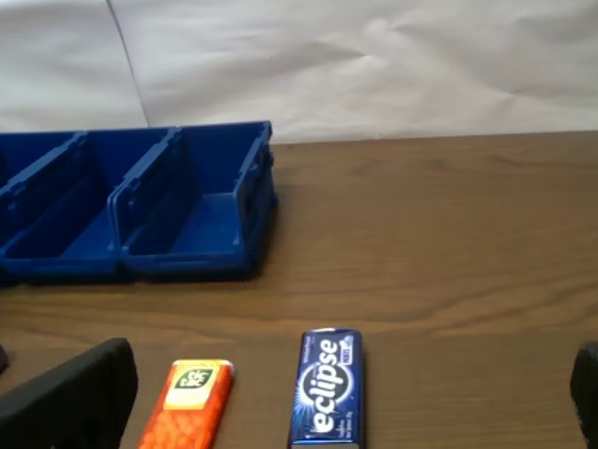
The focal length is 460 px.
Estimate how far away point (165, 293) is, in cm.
37.3
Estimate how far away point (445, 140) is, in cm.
60.1
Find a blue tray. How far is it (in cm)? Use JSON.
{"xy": [83, 216], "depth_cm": 45.5}
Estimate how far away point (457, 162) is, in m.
0.55
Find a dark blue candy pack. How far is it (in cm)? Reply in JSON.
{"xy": [327, 413], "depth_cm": 24.3}
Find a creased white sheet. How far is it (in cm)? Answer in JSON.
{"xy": [20, 64], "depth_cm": 56.2}
